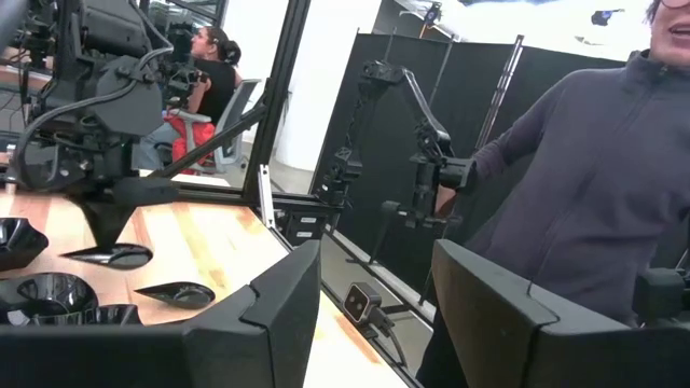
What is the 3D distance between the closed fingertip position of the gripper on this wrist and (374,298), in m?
0.403

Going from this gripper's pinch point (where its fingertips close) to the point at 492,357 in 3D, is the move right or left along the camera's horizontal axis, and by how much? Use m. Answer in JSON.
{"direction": "right", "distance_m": 0.020}

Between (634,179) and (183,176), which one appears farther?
(183,176)

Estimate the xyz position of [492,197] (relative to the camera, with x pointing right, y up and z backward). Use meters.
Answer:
(0.800, -0.005, -1.927)

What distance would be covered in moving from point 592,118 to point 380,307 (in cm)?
50.8

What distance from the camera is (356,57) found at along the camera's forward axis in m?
2.836

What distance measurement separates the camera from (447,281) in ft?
0.305

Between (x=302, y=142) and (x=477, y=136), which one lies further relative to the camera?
(x=302, y=142)

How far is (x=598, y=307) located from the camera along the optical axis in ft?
1.964

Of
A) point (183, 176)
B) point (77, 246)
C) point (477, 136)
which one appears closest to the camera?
point (77, 246)

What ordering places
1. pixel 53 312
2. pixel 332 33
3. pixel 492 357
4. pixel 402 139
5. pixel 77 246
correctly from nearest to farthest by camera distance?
pixel 492 357 → pixel 53 312 → pixel 77 246 → pixel 402 139 → pixel 332 33

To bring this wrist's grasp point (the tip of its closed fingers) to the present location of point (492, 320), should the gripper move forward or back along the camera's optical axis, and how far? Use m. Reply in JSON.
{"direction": "back", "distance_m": 0.038}

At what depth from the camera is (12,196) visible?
1.758 feet

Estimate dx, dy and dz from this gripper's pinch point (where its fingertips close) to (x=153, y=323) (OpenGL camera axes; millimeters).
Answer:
(-233, -127, -289)

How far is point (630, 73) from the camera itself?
598 mm

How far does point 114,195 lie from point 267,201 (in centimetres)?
42.9

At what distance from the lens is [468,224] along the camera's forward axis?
202.0 cm

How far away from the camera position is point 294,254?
0.093 m

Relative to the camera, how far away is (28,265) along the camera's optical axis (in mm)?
418

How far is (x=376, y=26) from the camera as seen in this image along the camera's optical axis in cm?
348.8

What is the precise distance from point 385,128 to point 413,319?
132.2 centimetres

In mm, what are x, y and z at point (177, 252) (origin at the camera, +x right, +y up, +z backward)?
(-272, -89, -555)

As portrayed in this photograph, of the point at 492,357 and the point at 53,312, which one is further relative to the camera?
the point at 53,312

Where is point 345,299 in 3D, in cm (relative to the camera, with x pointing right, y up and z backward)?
(-0.3, -15.5, -52.8)

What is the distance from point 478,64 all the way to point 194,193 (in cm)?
181.6

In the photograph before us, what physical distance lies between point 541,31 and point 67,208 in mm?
3769

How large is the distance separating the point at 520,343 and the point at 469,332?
21 mm
